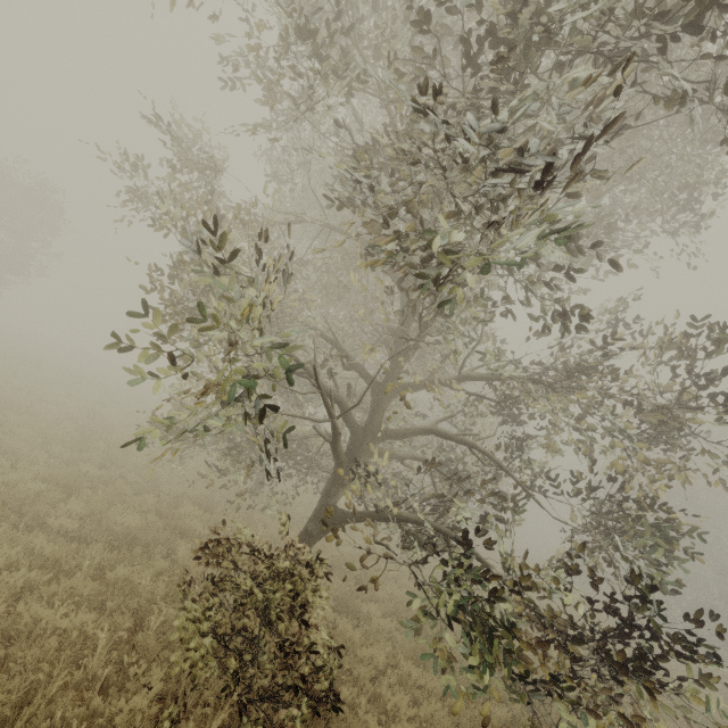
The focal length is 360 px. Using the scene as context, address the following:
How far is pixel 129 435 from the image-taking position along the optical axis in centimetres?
1667

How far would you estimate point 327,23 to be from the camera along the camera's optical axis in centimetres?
488

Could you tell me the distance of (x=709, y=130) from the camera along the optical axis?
6.88 m

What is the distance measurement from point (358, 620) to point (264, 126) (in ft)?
33.3

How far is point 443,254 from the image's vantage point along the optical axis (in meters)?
2.92

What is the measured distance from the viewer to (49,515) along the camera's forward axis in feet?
25.3

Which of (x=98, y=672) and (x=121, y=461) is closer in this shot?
(x=98, y=672)

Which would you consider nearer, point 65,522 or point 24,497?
point 65,522

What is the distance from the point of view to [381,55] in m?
7.03

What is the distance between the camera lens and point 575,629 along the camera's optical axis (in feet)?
16.8

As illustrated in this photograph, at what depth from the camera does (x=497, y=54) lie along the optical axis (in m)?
2.77

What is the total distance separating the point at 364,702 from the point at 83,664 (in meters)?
4.18

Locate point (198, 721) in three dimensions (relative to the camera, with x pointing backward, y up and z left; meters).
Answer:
(-4.67, -4.59, 2.12)

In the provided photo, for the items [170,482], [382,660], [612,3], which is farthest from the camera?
[170,482]

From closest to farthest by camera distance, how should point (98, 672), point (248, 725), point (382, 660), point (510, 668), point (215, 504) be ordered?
point (510, 668) → point (248, 725) → point (98, 672) → point (382, 660) → point (215, 504)

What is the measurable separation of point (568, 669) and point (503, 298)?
16.1ft

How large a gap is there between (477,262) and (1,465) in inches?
485

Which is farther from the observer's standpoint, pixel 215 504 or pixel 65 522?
pixel 215 504

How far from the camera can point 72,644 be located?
15.2ft

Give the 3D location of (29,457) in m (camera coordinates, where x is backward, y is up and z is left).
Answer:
(-9.62, -2.48, 8.85)

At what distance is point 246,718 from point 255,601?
1351 millimetres
